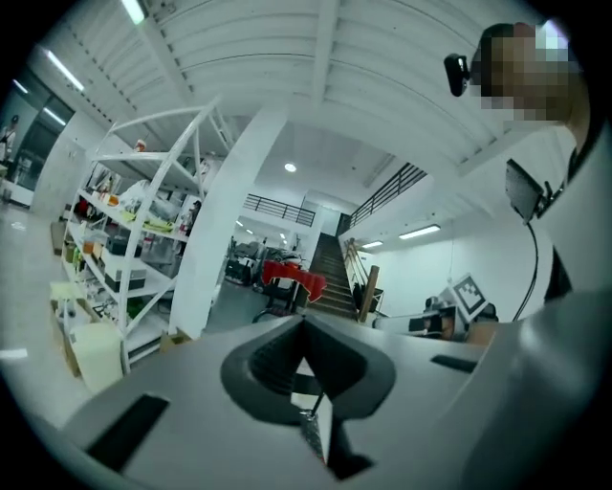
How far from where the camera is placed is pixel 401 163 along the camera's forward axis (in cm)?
417.8

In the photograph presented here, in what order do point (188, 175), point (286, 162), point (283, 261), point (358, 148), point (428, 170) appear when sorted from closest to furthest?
point (188, 175) → point (428, 170) → point (283, 261) → point (358, 148) → point (286, 162)

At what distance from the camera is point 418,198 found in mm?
2076

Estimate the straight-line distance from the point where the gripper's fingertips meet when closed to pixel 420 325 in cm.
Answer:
19.5

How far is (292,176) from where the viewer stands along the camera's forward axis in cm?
682.1

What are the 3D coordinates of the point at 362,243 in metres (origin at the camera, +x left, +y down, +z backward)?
(-2.281, -0.085, -5.323)

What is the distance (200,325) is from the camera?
1.000 m

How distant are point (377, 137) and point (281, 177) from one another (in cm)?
635.6

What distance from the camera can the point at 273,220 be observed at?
6.862 meters

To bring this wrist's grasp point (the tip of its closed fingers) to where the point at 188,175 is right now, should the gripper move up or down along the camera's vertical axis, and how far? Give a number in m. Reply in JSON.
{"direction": "up", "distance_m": 0.541}

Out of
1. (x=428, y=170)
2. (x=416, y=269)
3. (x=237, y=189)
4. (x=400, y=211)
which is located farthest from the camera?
(x=416, y=269)

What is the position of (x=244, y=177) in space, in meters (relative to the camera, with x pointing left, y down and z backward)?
(0.514, -0.594, -1.138)

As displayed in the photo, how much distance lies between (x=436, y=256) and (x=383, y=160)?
397.6 cm

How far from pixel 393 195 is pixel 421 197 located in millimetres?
1381

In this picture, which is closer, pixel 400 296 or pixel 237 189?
pixel 237 189

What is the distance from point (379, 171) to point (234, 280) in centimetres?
645.9

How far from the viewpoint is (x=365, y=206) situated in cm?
511.8

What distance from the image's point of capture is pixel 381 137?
1.295 metres

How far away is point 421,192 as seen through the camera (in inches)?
79.06

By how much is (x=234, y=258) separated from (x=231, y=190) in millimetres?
2406

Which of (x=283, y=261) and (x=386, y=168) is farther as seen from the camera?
(x=386, y=168)

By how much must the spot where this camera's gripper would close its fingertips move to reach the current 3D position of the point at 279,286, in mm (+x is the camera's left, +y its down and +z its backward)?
(514, 816, -2876)

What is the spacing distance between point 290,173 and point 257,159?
613.9cm

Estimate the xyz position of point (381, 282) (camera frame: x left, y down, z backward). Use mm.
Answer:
(-2691, 1288, -4591)

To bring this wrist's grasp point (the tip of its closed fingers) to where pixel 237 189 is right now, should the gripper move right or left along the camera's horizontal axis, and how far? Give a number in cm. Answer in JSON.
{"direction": "left", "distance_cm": 56.2}

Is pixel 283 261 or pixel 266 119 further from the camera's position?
pixel 283 261

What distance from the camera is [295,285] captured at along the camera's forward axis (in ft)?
8.379
